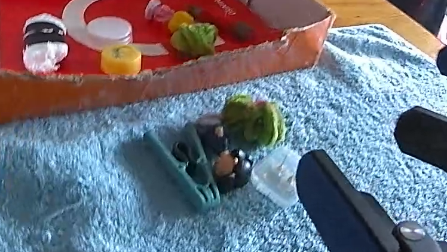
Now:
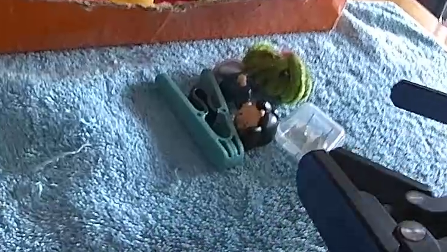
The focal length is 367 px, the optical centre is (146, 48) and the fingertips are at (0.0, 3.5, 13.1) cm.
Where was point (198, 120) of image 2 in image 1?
[179, 171]
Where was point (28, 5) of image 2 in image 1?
[29, 85]
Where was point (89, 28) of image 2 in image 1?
[84, 95]
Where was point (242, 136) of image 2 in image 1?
[219, 182]
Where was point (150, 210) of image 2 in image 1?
[140, 249]
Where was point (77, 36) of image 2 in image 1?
[75, 102]
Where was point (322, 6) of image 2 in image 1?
[300, 48]
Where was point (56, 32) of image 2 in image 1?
[56, 101]
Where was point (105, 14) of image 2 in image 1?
[95, 85]
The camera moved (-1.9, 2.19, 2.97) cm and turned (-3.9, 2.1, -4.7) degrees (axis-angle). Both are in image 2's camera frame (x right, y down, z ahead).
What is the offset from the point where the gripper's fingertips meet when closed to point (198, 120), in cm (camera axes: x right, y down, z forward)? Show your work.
Same point in image 1: (179, 171)
Lens distortion: small
Corrected for the turn = (179, 171) rotated by (3.9, -2.1, 4.7) degrees = (156, 145)
Parallax in x = 156 − 198 = -42 px
Pixels from centre = 156 − 146 = 10 px
Depth = (focal length × move right − pixels from centre × move ahead) ÷ parallax = (367 × (-1.9) − 10 × 2.97) ÷ (-42) = (-697.3 − 29.7) ÷ (-42) = -727 ÷ (-42) = 17.3 cm
Right of the camera = (x − centre x) × depth ÷ focal length = (198 − 146) × 17.3 ÷ 367 = 2.5 cm
Down from the camera = (y − centre y) × depth ÷ focal length = (120 − 48) × 17.3 ÷ 367 = 3.4 cm
From the fingertips = (right, down, depth) − fingertips = (2.5, 3.4, 17.3) − (0.0, 3.5, 13.1) = (2.5, -0.1, 4.2) cm
If I closed now, would that point be between the fingertips? no
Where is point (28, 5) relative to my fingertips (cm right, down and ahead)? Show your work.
Same point in image 1: (29, 85)
Lens distortion: small
Corrected for the turn = (29, 85) rotated by (3.9, -2.1, 4.7) degrees = (13, 50)
Parallax in y = 50 − 5 = 45 px
Pixels from centre = 50 − 48 = 2 px
Depth = (focal length × move down − pixels from centre × move ahead) ÷ parallax = (367 × 2.19 − 2 × 2.97) ÷ 45 = (803.73 − 5.94) ÷ 45 = 797.79 ÷ 45 = 17.7 cm
Right of the camera ≈ -5.9 cm
Down from the camera ≈ -2.2 cm
From the fingertips = (right, down, depth) − fingertips = (-5.9, -2.2, 17.7) − (0.0, 3.5, 13.1) = (-5.9, -5.7, 4.6) cm
If I closed now, would that point be between the fingertips? no
